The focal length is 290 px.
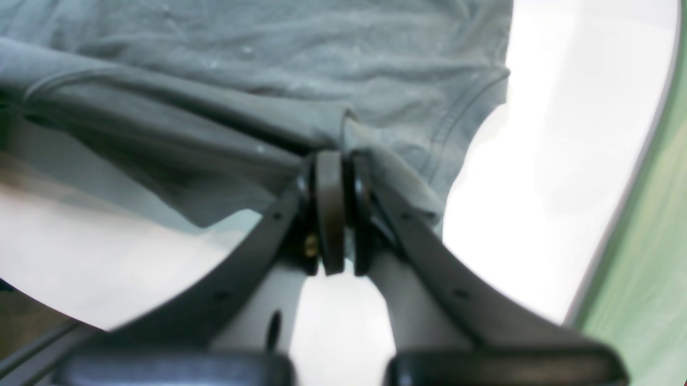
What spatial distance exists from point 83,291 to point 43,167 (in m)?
0.098

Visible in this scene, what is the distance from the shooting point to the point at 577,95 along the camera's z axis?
23.3 centimetres

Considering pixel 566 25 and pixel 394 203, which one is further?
pixel 566 25

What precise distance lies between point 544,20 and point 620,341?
0.278 metres

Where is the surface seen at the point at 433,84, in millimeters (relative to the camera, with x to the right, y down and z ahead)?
(59, -72, 195)

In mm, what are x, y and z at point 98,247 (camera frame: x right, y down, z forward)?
(-186, 41, 220)

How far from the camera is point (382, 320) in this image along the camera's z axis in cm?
24.0

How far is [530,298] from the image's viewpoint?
24.6 cm

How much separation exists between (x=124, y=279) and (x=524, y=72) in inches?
13.69

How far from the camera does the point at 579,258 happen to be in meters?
0.244

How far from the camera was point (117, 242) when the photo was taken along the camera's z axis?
22.1cm

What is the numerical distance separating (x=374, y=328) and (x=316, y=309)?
50 millimetres

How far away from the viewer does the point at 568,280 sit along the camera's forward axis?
24.6cm

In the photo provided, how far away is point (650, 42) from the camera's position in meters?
0.233

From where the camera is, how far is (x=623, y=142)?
0.238m

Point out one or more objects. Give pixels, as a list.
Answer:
- t-shirt (268, 54)

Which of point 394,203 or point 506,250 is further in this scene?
point 506,250
